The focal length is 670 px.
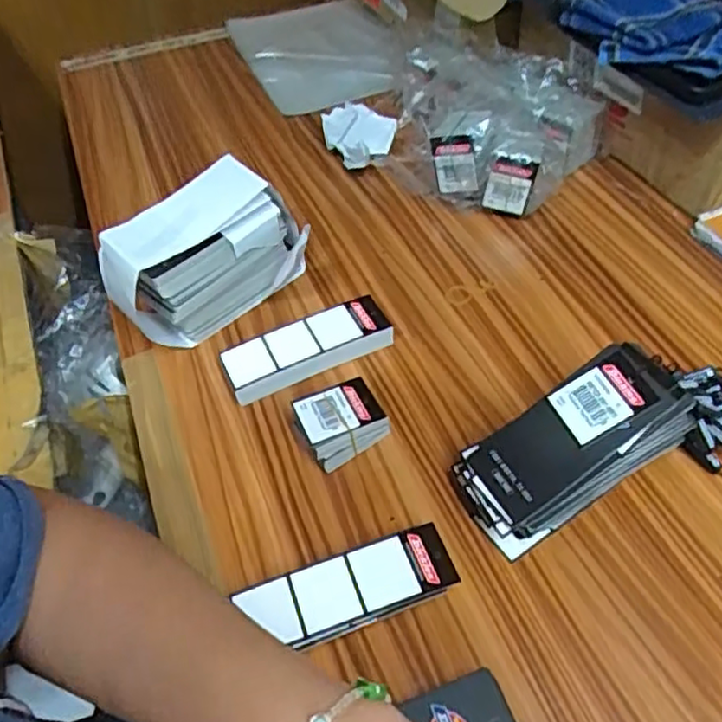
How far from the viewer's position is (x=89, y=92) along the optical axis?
78.3 centimetres

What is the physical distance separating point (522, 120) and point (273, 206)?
0.23m

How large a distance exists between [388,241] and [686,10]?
0.936ft

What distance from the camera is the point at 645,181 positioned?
61.0 centimetres

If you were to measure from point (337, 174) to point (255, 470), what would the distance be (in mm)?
326

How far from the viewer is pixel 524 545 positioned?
394 mm

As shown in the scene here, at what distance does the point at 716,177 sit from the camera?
1.766 feet

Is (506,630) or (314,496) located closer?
(506,630)

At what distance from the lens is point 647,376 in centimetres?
38.1

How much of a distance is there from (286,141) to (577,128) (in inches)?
11.08

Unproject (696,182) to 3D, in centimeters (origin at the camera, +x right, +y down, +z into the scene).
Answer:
(27.2, -14.5, 55.2)

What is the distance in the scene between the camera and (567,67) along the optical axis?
0.59m

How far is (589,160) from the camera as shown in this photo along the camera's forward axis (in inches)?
24.83

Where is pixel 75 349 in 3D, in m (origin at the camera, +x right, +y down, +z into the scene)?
(-0.240, -0.010, 0.558)

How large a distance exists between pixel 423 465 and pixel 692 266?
0.928 ft

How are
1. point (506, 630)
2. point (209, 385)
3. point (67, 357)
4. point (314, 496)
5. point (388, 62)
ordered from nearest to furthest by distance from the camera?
1. point (506, 630)
2. point (314, 496)
3. point (209, 385)
4. point (67, 357)
5. point (388, 62)

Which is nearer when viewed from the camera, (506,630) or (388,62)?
(506,630)

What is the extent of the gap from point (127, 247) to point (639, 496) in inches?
14.28

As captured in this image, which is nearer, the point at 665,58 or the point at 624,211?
the point at 665,58

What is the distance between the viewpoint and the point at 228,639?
0.26 m

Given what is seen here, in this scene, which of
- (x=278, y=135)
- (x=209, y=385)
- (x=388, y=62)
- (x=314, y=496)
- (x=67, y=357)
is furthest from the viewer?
(x=388, y=62)

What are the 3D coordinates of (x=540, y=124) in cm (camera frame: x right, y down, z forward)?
(15.6, -20.5, 58.5)

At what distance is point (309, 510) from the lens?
1.390 feet
